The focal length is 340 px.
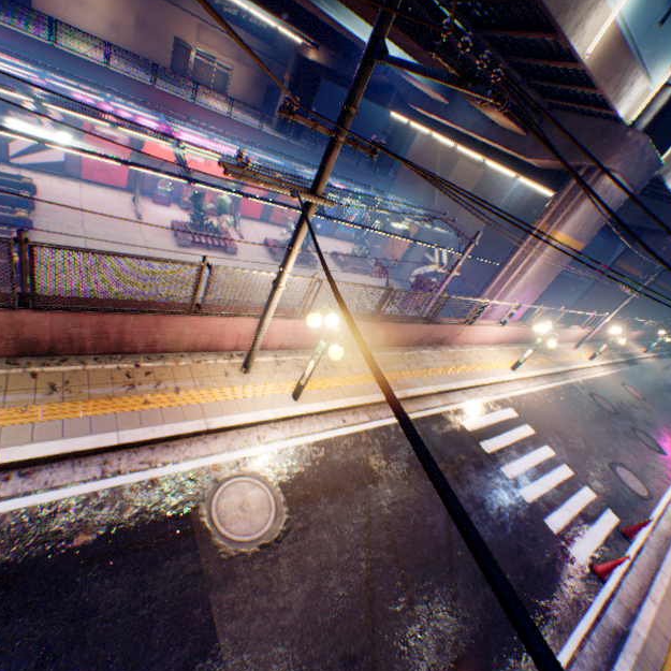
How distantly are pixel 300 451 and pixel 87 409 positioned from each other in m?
3.78

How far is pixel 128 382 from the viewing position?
6323 millimetres

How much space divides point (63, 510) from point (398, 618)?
16.9 ft

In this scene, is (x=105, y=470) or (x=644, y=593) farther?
(x=644, y=593)

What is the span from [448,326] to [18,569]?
11.8 meters

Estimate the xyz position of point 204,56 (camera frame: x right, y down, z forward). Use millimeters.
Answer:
(-14543, -31005, 38079)

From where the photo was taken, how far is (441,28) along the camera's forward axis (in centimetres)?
313

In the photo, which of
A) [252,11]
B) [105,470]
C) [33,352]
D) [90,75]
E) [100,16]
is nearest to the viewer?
[105,470]

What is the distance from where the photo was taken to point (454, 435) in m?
9.60

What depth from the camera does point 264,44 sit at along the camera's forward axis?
39.7 meters

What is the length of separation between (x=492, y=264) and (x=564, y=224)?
18.3m

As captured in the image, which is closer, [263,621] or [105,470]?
[263,621]

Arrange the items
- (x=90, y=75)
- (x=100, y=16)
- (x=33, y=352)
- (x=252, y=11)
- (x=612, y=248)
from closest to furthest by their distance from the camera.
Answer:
(x=33, y=352)
(x=90, y=75)
(x=252, y=11)
(x=100, y=16)
(x=612, y=248)

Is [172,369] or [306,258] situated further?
[306,258]

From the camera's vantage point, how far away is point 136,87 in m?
21.5

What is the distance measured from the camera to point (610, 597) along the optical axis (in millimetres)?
7503

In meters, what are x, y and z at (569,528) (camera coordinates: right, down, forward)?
(5.89, 4.86, 8.64)

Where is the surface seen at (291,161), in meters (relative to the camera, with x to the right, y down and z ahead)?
(-3.23, -12.76, 25.16)

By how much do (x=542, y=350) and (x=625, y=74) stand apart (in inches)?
460

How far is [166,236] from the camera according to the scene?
895 inches

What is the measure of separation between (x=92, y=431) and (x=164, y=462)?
46.7 inches

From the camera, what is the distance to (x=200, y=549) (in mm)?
4989

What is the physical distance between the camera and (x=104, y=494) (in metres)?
5.01
